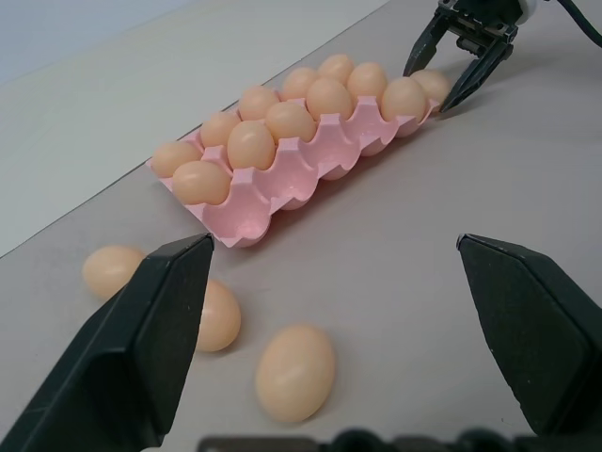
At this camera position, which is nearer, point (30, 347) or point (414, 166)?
point (30, 347)

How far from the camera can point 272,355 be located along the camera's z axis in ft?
0.59

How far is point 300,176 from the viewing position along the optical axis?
288 millimetres

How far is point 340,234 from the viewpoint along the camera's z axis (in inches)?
10.54

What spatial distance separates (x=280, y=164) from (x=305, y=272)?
91mm

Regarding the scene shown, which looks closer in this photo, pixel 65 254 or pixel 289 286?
pixel 289 286

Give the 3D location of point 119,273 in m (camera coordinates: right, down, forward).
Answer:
(-0.116, 0.030, 0.235)

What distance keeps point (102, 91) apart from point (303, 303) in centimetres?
44.0

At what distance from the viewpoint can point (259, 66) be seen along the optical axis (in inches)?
18.84

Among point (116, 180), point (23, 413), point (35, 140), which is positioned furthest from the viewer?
point (35, 140)

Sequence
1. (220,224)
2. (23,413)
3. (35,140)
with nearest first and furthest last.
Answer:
(23,413) < (220,224) < (35,140)

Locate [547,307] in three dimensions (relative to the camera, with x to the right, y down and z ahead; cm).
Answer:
(4.6, 1.5, 6.8)

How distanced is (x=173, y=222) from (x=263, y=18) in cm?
45.3

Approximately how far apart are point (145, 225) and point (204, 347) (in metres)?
0.14

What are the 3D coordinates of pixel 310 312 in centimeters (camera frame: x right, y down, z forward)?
(0.6, 5.2, 22.8)

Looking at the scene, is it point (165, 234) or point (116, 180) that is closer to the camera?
point (165, 234)

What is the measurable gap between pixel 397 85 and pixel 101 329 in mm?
316

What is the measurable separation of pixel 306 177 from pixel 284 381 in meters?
0.16

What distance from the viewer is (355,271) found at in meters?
0.24

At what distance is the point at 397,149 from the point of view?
327 mm

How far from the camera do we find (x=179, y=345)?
7.6 cm

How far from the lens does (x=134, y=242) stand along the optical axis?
0.29 metres

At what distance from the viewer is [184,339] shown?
79 mm
